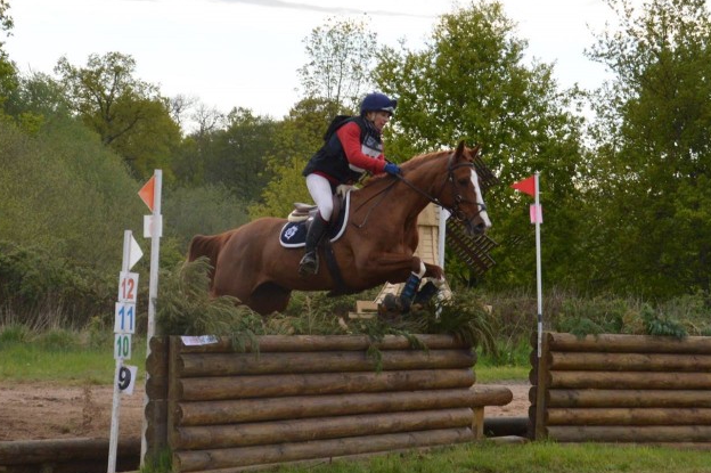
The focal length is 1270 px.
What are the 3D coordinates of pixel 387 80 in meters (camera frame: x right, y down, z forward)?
(0.92, -4.43, 35.98)

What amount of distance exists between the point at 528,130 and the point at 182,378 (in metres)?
27.3

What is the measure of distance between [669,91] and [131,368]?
29.4 m

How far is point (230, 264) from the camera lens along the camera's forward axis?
11489 mm

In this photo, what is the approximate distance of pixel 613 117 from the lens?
3745 cm

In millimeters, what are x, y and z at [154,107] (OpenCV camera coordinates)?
(-9254, -5925, 58365)

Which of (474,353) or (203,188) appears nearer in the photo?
(474,353)

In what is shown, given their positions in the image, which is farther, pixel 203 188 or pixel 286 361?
pixel 203 188

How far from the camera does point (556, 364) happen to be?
11296 mm

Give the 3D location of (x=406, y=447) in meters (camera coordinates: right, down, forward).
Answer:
(0.41, 1.70, 10.24)

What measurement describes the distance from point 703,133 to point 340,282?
2691 centimetres

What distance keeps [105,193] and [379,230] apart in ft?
119

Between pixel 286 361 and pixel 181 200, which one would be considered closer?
pixel 286 361

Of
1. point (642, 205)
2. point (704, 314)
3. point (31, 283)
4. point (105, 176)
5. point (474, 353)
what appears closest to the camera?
point (474, 353)

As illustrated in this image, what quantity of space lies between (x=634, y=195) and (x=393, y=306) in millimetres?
25392

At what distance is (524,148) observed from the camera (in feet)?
113

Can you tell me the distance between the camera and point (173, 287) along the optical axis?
8864 mm

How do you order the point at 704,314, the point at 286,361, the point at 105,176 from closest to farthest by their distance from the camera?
the point at 286,361
the point at 704,314
the point at 105,176

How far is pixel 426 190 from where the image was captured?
10173 millimetres

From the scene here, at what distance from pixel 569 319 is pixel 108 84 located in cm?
4989

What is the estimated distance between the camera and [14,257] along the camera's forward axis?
72.2ft

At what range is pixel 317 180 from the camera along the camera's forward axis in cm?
1059

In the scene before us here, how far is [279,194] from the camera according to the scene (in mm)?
43575
